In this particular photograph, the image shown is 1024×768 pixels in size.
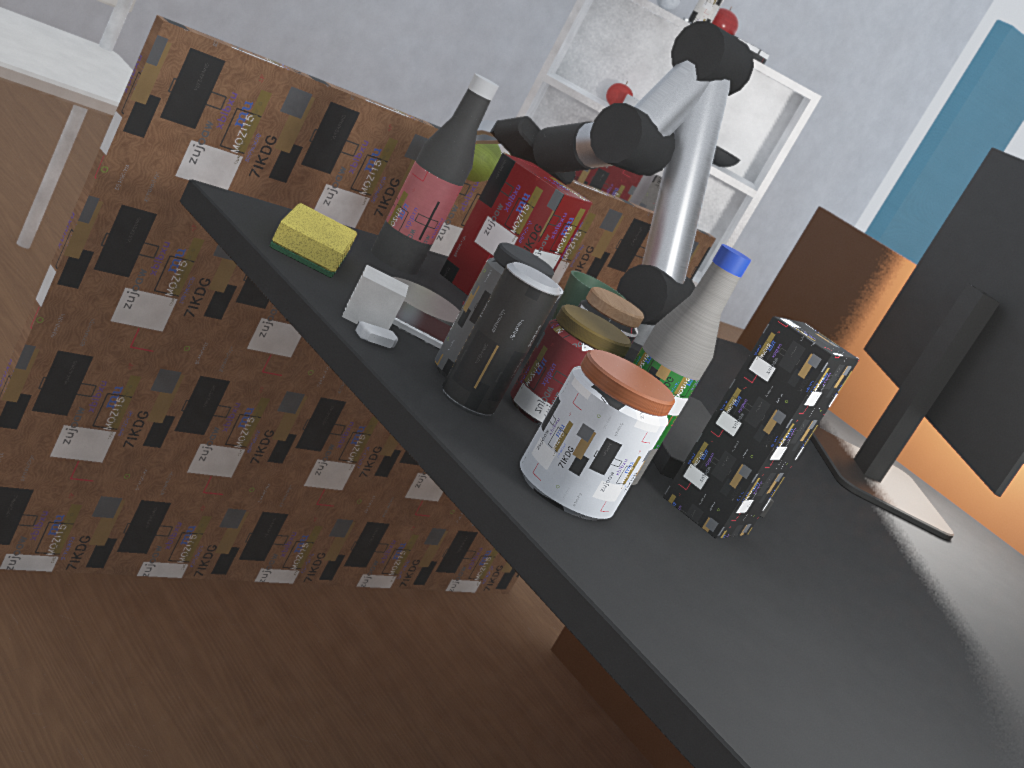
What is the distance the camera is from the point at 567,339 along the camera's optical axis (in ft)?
3.95

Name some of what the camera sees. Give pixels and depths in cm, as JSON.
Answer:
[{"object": "box", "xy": [760, 427], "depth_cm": 116.8}, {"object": "can", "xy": [500, 339], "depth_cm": 113.6}]

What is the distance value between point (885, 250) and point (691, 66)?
1.932 feet

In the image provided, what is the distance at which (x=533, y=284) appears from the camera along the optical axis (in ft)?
3.68

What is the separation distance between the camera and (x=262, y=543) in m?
2.00

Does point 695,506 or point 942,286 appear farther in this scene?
point 942,286

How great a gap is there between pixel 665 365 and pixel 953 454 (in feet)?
2.81

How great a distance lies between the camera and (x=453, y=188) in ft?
4.79

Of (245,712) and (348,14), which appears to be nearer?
(245,712)

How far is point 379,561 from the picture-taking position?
7.139ft

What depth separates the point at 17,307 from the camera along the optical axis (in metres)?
2.49

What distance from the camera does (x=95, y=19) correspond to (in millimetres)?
3918

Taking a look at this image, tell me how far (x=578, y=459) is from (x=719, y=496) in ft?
0.66

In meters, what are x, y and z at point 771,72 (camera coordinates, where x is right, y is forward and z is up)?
(0.609, 3.066, 0.730)

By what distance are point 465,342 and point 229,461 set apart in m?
0.81

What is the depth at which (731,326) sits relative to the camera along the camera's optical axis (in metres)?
6.25

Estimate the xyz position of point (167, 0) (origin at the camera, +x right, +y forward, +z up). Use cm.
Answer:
(-105.5, 400.4, 117.4)

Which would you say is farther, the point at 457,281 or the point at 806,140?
the point at 806,140
